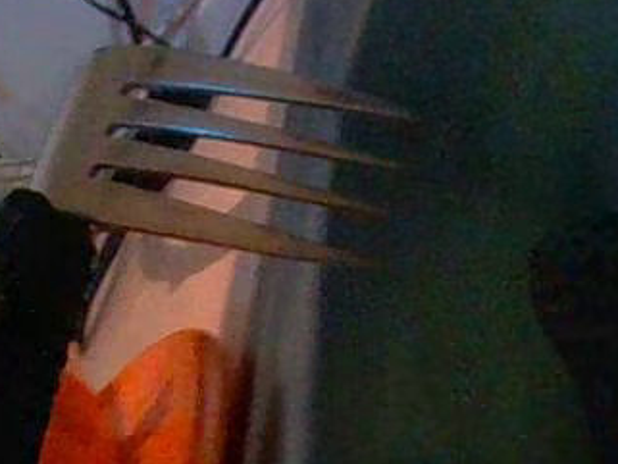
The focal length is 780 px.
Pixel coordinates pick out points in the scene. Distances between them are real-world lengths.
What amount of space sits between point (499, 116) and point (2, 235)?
0.287 m

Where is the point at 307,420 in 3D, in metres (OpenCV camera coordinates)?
(-0.001, 0.056, 0.235)

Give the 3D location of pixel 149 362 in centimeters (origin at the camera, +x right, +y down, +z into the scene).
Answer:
(-6.9, 5.6, 33.2)

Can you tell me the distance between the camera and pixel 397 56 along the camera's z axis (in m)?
0.329

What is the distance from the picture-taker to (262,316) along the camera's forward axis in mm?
276

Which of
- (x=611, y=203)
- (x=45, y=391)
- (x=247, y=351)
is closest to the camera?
(x=45, y=391)

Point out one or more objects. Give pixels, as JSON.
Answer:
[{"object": "tines", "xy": [231, 178]}]

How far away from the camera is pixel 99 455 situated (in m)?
0.302

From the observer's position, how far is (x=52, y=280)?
0.086m

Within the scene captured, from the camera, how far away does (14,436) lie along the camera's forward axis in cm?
7.2

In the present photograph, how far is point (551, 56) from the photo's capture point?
1.132 ft

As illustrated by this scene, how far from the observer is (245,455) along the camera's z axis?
0.782 feet

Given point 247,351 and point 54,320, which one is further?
point 247,351

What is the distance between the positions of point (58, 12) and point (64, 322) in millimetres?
481

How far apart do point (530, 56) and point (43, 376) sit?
0.307 m

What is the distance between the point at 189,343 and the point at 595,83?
0.216 metres

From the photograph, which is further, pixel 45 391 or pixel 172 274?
pixel 172 274

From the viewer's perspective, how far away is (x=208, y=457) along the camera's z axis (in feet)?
0.738
